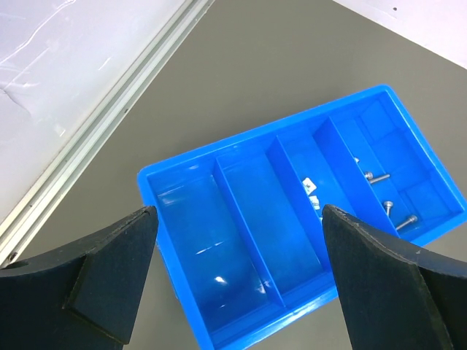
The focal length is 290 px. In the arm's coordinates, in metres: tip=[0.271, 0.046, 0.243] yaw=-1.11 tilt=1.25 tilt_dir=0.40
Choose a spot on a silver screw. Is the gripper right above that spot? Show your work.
Silver screw: pixel (412, 219)
Spot straight below the gripper: (209, 255)
Error right in the image ≈ 0.286 m
Error up in the image ≈ 0.052 m
Image right, in the arm's axes = (cos(yaw), sin(yaw)) = (cos(-1.11), sin(-1.11)) = (0.445, -0.896)
Image up, in the arm's axes = (-sin(yaw), cos(yaw)) = (0.896, 0.445)
Move = error right · image right + error up · image up = 0.286 · (0.445, -0.896) + 0.052 · (0.896, 0.445) = (0.174, -0.233) m
Target = tip + move = (0.271, 0.046) + (0.174, -0.233) = (0.445, -0.187) m
Length of the move = √(0.174² + (-0.233)²) = 0.291 m
Lined up (within 0.02 m)? 0.291 ≥ 0.02, so no
